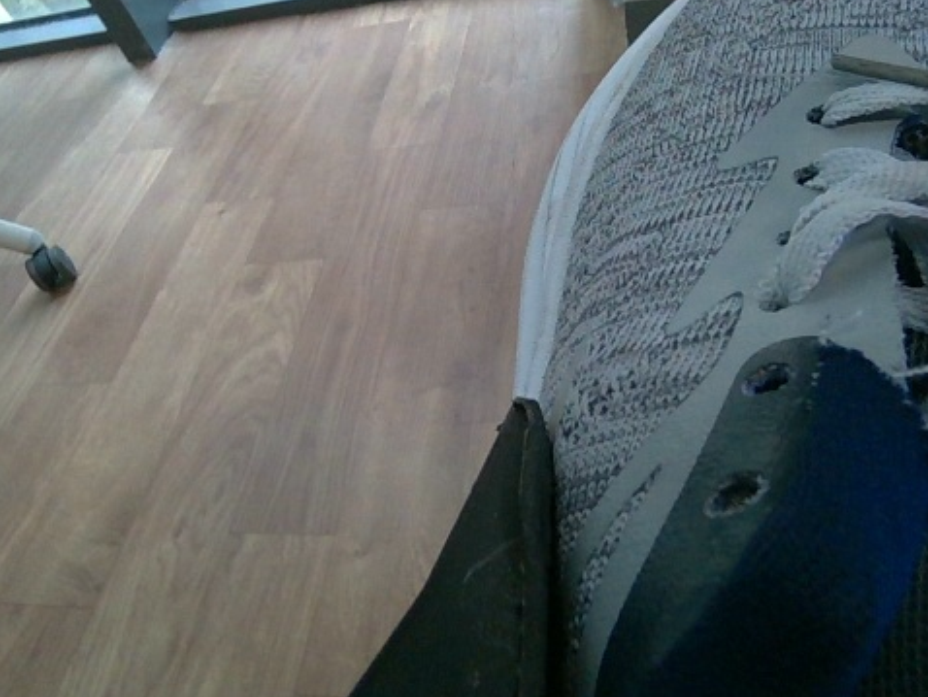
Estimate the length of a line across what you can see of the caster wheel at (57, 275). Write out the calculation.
Physical size ≈ 6.4 cm
Edges: (34, 252), (70, 288)
Size in the image = √((70 − 34)² + (288 − 252)²) = 51 px
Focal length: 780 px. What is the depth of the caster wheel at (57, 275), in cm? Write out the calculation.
Depth = focal length × physical size / size in the image = 780 × 6.4 / 51 = 97.9 cm
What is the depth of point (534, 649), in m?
0.065
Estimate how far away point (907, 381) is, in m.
0.073
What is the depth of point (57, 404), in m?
0.869
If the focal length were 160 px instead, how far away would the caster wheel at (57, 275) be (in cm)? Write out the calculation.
Depth = focal length × physical size / size in the image = 160 × 6.4 / 51 = 20.1 cm
